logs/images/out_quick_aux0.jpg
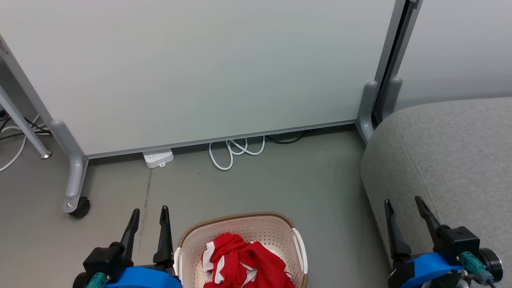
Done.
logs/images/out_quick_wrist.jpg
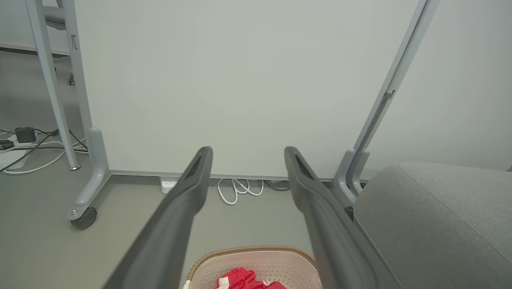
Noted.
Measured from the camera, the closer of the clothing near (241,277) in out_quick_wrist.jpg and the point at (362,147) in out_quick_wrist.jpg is the clothing near (241,277) in out_quick_wrist.jpg.
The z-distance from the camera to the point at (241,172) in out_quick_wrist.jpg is 0.781 m.
